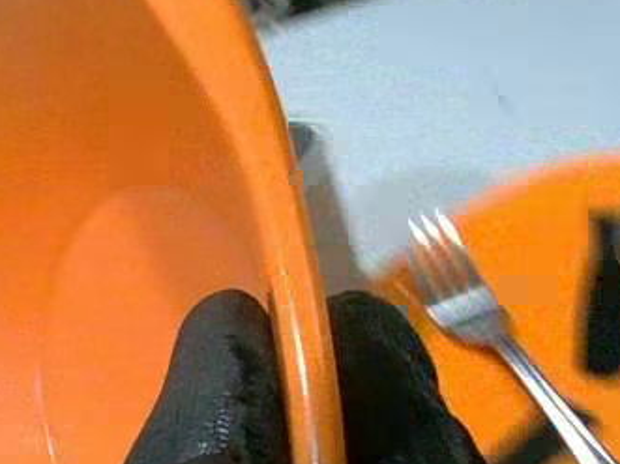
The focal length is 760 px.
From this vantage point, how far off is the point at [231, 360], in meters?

The camera is 0.070 m from the point at [231, 360].

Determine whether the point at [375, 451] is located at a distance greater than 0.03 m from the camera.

yes

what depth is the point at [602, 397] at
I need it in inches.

About 9.3 in.

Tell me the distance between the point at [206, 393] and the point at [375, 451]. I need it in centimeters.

About 1.6 cm.

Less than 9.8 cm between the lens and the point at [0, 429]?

no

